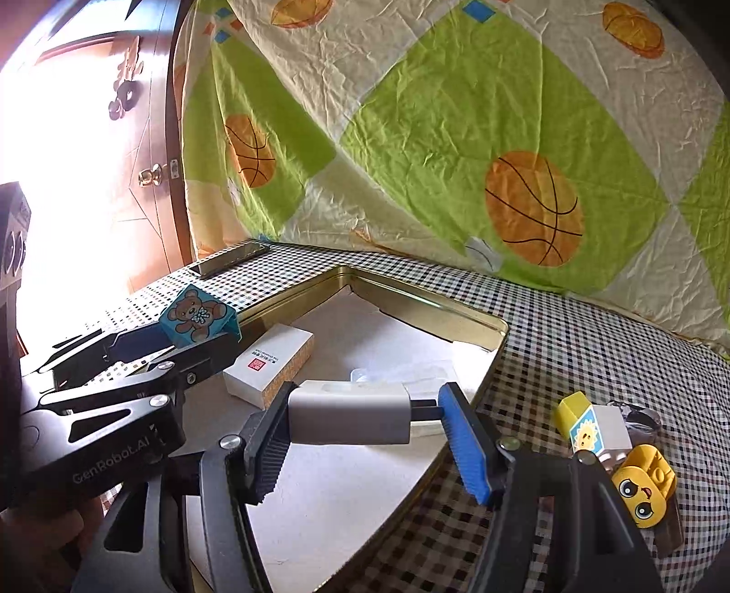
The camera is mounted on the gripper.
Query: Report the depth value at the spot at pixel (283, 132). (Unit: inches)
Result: About 16 inches from the camera.
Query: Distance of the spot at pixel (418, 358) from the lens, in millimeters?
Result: The depth is 252 millimeters.
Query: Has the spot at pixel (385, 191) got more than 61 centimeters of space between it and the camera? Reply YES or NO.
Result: NO
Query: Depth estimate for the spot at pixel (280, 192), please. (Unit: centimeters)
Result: It's 48 centimeters away.
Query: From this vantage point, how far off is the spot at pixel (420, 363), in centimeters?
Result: Roughly 24 centimeters from the viewpoint.
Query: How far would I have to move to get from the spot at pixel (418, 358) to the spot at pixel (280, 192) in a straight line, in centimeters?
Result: Straight line: 41 centimeters.
